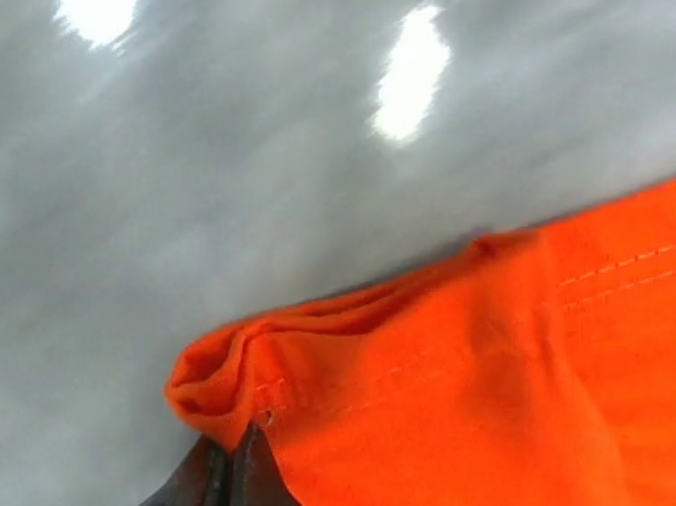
Estimate the left/right move needed to align the gripper with the cloth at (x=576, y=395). Answer in cm. -> right: 6.9 cm
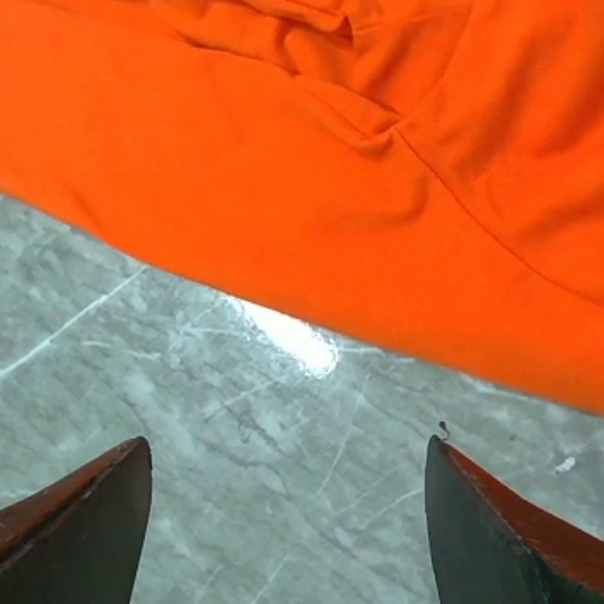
Estimate the left/right move needed to align the gripper with the cloth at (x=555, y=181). Answer in cm. -> right: 8.8 cm
